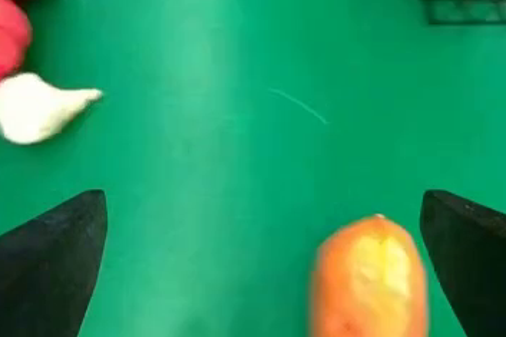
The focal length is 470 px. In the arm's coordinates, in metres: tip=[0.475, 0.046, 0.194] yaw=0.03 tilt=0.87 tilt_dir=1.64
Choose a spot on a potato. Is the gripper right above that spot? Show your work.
Potato: at (367, 306)
Where the gripper would land: (266, 325)
Error right in the image ≈ 0.047 m
Error up in the image ≈ 0.001 m
Image right, in the arm's axes = (cos(yaw), sin(yaw)) = (cos(0.03), sin(0.03)) = (1.000, 0.030)
Image up, in the arm's axes = (-sin(yaw), cos(yaw)) = (-0.030, 1.000)
Move = error right × image right + error up × image up = 0.047 × (1.000, 0.030) + 0.001 × (-0.030, 1.000) = (0.047, 0.002) m
New position = tip + move = (0.475, 0.046) + (0.047, 0.002) = (0.522, 0.048) m
Distance to move = √(0.047² + 0.002²) = 0.047 m
Lined up (within 0.02 m)? 0.047 ≥ 0.02, so no
